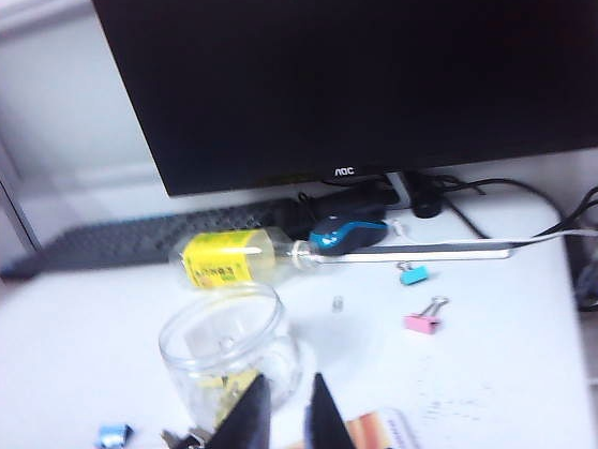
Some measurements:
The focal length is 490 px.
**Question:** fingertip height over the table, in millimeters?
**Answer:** The tips are 206 mm up.

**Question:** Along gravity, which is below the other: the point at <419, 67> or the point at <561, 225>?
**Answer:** The point at <561, 225> is lower.

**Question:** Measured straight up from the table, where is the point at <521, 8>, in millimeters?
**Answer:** It's 224 mm up.

